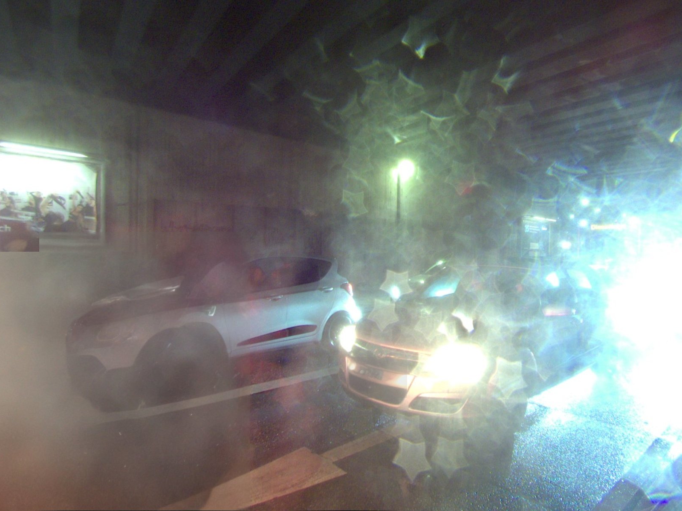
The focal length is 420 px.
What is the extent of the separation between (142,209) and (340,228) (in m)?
6.41

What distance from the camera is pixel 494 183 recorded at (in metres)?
22.6

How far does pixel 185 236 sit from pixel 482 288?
26.9 ft

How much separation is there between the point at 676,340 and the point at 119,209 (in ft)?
38.6

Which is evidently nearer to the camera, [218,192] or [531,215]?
[218,192]

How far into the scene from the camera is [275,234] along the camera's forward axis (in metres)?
12.9

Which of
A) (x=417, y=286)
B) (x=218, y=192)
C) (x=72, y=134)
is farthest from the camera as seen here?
(x=218, y=192)

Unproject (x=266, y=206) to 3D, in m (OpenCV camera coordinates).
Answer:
(-2.23, -1.42, 12.67)

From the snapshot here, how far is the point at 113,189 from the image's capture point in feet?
32.8

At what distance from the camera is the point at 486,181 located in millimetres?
23727

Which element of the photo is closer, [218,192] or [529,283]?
[529,283]

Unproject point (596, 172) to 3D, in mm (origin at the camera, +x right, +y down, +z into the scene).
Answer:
(12660, -3949, 20756)

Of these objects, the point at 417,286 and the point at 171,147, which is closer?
the point at 417,286

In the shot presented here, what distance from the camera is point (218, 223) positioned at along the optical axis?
1171cm

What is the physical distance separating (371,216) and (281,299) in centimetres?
1029

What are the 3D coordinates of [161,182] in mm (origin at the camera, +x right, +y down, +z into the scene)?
(-4513, -1768, 10707)

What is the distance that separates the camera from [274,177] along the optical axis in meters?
12.8

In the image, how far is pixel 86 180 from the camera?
9530mm

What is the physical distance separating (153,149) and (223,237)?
2.78 meters

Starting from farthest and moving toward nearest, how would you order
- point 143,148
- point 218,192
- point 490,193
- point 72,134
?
point 490,193
point 218,192
point 143,148
point 72,134

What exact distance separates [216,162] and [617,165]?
17153 mm

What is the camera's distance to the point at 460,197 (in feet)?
64.0

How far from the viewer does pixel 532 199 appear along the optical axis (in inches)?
954
